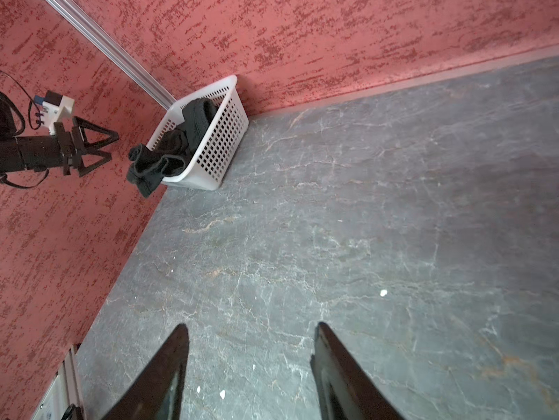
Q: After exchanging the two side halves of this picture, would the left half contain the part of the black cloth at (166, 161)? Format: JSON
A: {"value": "no"}
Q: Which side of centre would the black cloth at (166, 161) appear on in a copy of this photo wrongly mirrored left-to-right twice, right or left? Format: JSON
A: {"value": "left"}
